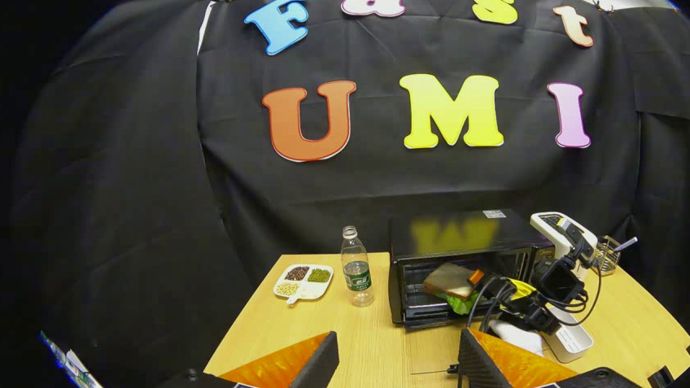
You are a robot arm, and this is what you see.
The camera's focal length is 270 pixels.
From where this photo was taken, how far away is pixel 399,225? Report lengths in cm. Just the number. 55.8
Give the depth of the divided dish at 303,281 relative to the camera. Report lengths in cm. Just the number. 65.6
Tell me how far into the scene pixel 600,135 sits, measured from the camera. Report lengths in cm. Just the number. 59.5
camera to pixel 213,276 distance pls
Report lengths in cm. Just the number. 81.7
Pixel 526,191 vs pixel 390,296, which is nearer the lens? pixel 390,296
